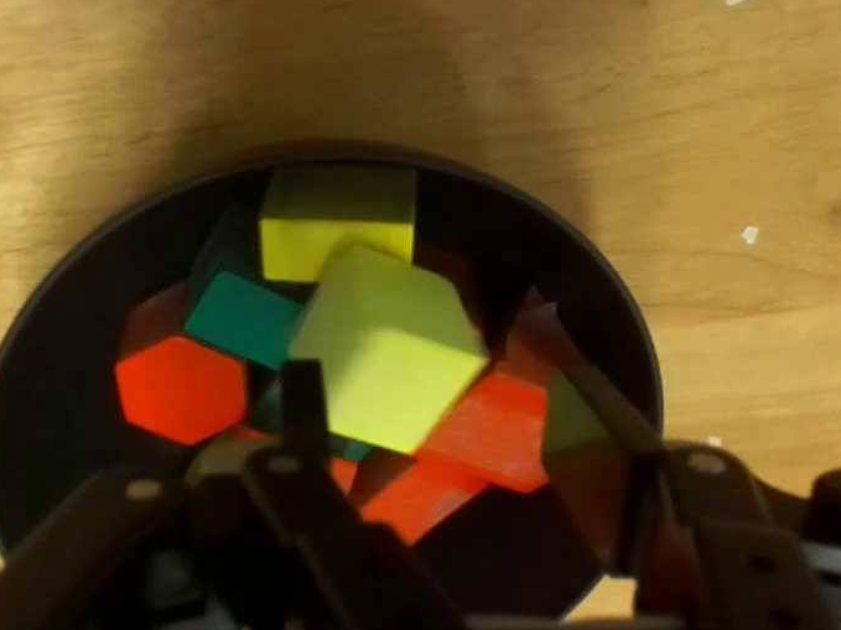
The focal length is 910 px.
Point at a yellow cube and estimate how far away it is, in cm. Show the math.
Location: (336, 208)
Edge pixels: (260, 224), (413, 224)
Span in the image = 413 - 260 = 153 px
Actual span: about 3.5 cm
Depth = focal length * actual span / span in the image = 910 * 3.5 / 153 = 20.8 cm
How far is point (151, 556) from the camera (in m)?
0.110
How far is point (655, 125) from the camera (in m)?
0.256
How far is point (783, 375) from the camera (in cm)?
30.0
